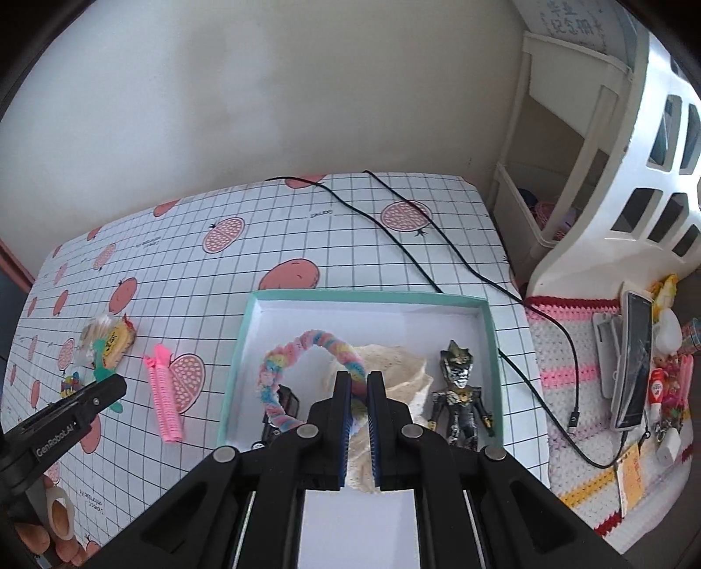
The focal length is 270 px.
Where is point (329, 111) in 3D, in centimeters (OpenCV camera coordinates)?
(-4.4, -32.6, 35.6)

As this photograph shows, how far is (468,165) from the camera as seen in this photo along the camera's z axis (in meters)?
0.43

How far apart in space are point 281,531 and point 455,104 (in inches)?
20.11

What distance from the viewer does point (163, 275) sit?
313 mm

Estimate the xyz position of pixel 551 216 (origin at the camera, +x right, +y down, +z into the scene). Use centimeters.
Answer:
(25.3, -11.9, 26.5)

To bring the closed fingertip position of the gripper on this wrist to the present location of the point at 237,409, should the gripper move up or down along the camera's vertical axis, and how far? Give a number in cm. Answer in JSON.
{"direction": "down", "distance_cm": 5.5}

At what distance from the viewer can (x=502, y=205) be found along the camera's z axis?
0.42 metres

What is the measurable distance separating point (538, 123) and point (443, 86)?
175 mm

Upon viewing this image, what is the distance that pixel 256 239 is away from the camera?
0.33m

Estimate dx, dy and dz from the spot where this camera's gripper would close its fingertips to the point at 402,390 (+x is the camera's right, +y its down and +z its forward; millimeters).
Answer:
(32, 21, 54)

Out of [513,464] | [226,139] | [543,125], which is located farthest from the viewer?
[226,139]

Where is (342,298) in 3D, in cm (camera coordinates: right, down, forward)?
(-1.2, -1.0, 25.1)

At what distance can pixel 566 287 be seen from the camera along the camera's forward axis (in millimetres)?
245

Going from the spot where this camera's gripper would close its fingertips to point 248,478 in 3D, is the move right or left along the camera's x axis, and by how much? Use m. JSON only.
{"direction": "left", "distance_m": 0.032}

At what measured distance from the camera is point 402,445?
0.244 feet

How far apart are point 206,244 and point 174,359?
0.561 ft

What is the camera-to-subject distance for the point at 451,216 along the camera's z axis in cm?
33.3

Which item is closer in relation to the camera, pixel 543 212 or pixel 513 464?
pixel 513 464

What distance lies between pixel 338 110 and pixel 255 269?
29.8 centimetres

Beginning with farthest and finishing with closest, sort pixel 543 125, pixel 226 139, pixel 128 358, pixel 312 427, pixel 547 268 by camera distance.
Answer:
pixel 226 139, pixel 543 125, pixel 128 358, pixel 547 268, pixel 312 427

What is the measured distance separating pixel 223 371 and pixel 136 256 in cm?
30.1

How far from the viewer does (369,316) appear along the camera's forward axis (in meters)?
0.26

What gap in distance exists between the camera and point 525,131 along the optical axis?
12.48 inches

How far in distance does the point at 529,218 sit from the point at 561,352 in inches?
7.81

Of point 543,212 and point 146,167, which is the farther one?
point 146,167

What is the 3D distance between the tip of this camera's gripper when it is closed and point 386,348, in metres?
0.10

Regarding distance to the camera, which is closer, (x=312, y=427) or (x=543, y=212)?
(x=312, y=427)
